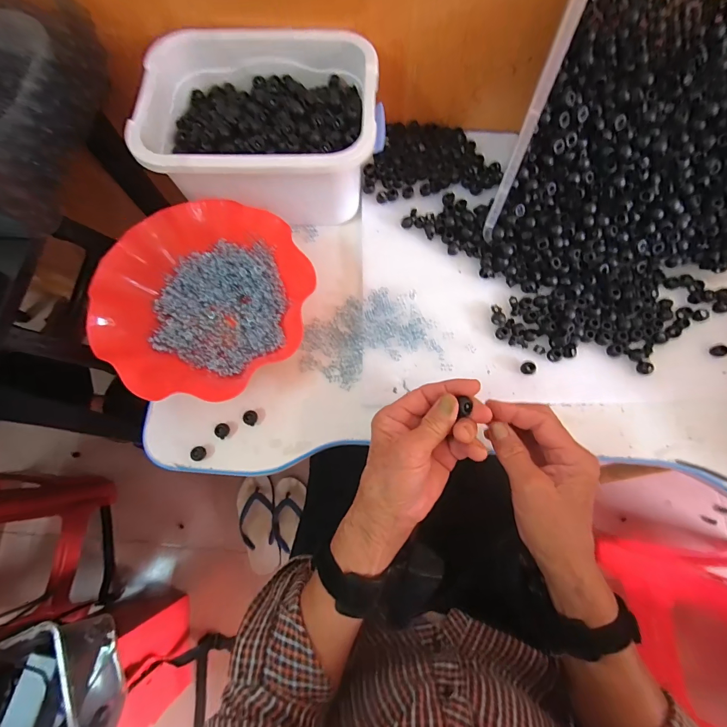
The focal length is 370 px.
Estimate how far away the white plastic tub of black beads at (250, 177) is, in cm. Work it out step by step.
Endpoints: (124, 127), (378, 127)
Real size ≈ 29.9 cm
Size in the image = 378 - 124 = 254 px
Distance from the camera = focal length * real size / size in the image = 370 * 29.9 / 254 = 43.6 cm
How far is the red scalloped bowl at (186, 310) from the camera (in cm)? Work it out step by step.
Endpoints: (88, 290), (314, 288)
Real size ≈ 25.0 cm
Size in the image = sqrt((314 - 88)^2 + (290 - 288)^2) = 226 px
Distance from the camera = focal length * real size / size in the image = 370 * 25.0 / 226 = 40.9 cm
